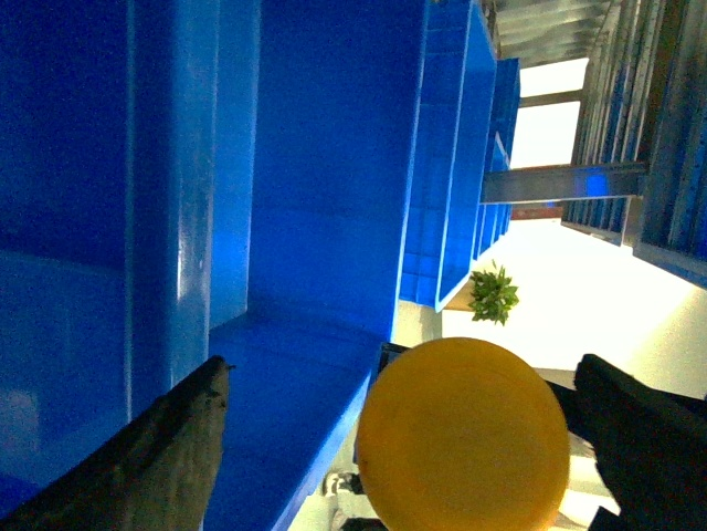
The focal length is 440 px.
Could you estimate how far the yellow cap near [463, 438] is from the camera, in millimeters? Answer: 98 millimeters
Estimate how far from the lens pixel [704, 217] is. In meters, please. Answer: 0.750 meters
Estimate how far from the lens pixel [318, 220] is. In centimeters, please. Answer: 45.0 centimeters
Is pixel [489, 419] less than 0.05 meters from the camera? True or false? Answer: false
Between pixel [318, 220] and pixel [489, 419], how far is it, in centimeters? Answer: 36.8 centimeters
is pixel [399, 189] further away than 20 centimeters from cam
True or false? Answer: true
